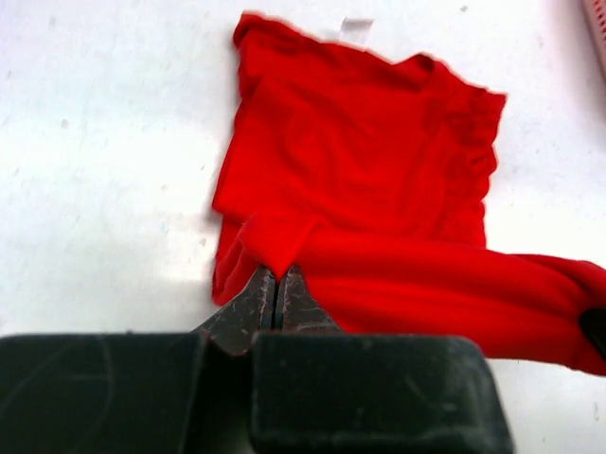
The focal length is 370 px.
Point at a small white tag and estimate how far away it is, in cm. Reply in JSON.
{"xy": [354, 28], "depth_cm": 35.5}
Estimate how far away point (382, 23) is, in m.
0.37
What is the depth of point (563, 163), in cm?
40.1
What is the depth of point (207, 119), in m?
0.28
